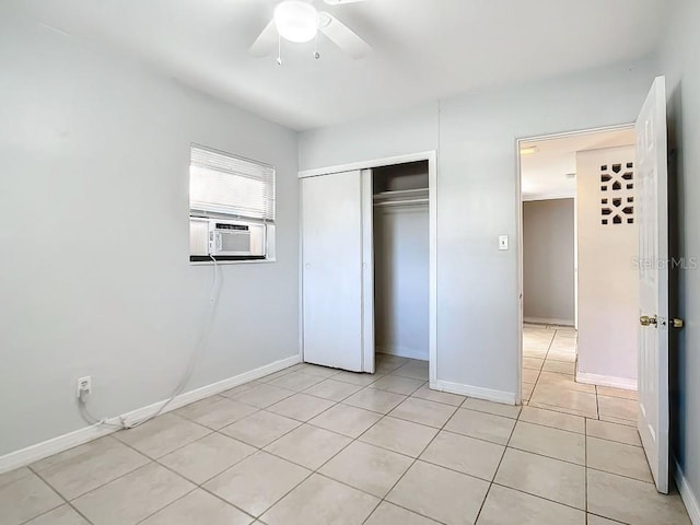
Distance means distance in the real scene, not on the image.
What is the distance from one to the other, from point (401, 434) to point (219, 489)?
1149 millimetres

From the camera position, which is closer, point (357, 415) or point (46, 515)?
point (46, 515)

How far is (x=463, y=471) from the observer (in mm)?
1961

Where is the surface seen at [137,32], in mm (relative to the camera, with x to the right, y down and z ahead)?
(-1285, -1390, 2178)

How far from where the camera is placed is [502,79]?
9.06 feet

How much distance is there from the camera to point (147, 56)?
8.01 feet

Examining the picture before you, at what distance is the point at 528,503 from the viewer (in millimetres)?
1707

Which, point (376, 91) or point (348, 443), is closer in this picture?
point (348, 443)

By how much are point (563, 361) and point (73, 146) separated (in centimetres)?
489

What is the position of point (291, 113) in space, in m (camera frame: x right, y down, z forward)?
(-0.56, -1.42, 3.42)

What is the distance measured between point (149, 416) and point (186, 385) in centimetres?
33

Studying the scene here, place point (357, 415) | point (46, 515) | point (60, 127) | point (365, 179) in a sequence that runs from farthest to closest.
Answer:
point (365, 179) > point (357, 415) > point (60, 127) > point (46, 515)

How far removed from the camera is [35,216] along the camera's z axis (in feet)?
6.84

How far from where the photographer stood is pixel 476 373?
9.89 ft

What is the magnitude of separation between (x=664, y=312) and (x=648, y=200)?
629mm

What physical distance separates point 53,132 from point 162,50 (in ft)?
2.79

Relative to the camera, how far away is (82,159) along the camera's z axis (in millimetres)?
2271

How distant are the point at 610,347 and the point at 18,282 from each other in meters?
4.49

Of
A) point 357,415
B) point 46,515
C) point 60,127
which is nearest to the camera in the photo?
point 46,515

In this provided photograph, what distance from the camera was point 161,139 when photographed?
2689 mm

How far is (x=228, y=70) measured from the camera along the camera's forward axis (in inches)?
103

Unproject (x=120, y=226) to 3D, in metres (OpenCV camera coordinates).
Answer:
(-1.56, -0.24, 2.46)

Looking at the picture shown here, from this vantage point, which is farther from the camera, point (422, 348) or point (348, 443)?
point (422, 348)
